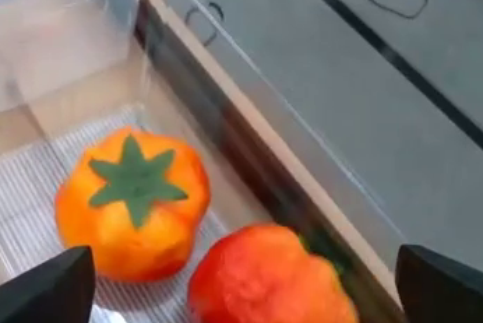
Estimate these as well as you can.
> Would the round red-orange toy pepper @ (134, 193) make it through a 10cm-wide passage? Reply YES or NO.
YES
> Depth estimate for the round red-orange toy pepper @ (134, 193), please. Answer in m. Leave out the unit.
0.21
